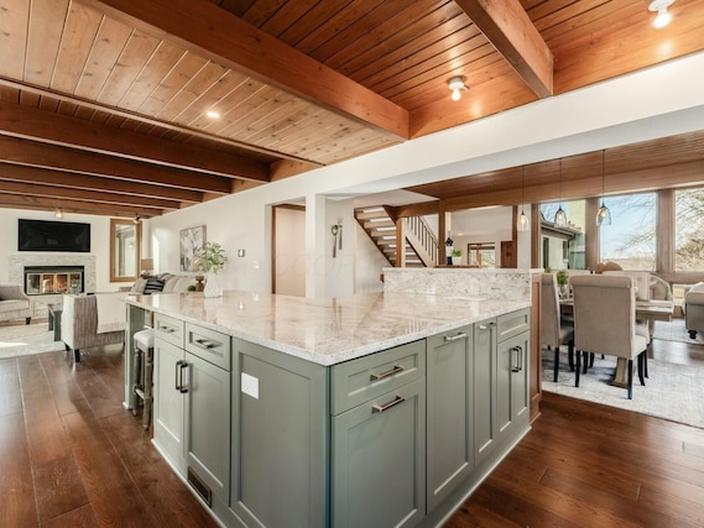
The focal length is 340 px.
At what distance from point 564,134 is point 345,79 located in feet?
5.32

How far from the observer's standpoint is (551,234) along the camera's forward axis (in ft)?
27.5

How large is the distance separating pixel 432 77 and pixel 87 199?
21.3 ft

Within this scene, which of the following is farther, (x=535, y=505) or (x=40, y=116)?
(x=40, y=116)

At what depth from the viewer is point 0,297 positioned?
6.40m

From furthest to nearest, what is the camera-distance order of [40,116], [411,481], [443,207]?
[443,207] > [40,116] > [411,481]

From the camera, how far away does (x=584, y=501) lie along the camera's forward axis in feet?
5.92

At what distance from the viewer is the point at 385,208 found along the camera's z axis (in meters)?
7.19

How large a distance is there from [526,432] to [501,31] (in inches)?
99.5

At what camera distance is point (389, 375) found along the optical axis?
1.31 m

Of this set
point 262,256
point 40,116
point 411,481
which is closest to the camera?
point 411,481

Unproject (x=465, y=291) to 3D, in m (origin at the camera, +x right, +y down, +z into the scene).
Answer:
(0.91, 0.22, 2.78)

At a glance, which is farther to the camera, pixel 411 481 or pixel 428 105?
pixel 428 105

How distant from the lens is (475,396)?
1857mm

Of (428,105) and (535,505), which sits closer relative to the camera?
(535,505)

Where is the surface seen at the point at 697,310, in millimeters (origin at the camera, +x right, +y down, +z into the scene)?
(4954, 677, 4997)

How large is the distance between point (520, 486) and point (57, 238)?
10187 mm

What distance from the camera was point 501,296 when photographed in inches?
102

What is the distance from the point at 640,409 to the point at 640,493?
1.29m

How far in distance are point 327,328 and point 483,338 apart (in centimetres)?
94

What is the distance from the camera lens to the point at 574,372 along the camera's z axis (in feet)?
12.4

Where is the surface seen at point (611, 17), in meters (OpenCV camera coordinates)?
(1.50, -1.42, 2.00)

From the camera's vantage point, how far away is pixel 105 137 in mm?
3484
